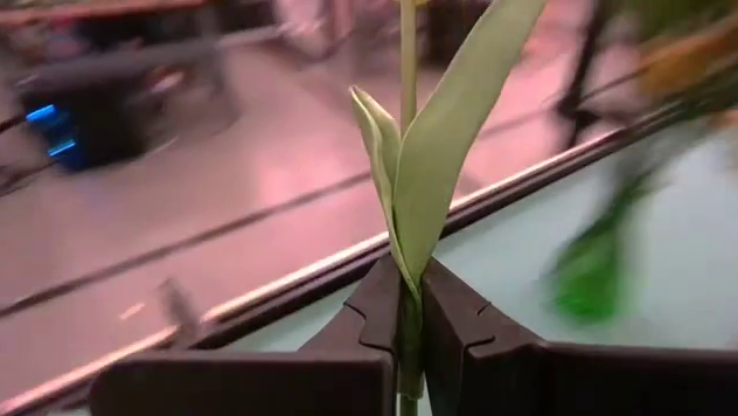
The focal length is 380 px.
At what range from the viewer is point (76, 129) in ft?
7.13

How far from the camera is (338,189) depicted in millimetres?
2084

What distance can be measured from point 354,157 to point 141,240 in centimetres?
120.5

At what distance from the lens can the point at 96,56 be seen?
7.520 feet

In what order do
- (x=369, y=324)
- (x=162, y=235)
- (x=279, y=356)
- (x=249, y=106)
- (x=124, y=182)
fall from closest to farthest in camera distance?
1. (x=279, y=356)
2. (x=369, y=324)
3. (x=162, y=235)
4. (x=124, y=182)
5. (x=249, y=106)

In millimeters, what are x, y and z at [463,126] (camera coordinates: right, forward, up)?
(23, 93, 20)

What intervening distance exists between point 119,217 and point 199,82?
1.52m

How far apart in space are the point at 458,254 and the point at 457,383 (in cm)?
32.9

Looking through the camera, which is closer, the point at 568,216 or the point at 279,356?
the point at 279,356

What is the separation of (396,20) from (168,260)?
2831 mm

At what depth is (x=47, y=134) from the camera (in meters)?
2.12

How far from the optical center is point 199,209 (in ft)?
6.42

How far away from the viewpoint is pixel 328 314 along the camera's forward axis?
33.2cm

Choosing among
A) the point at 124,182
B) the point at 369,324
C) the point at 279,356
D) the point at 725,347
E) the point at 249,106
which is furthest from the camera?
the point at 249,106

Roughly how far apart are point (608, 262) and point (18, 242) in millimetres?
2440

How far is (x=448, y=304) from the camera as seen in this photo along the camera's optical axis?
2.93 inches

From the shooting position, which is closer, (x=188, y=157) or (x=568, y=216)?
(x=568, y=216)

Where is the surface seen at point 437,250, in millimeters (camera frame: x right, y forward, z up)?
(70, 389, -44)

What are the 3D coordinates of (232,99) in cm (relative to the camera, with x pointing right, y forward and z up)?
(-111.8, 311.7, 88.9)

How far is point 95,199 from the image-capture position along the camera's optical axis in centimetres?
209.2

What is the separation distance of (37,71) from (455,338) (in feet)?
9.34

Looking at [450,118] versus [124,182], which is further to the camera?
[124,182]

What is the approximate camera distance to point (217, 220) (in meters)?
1.89
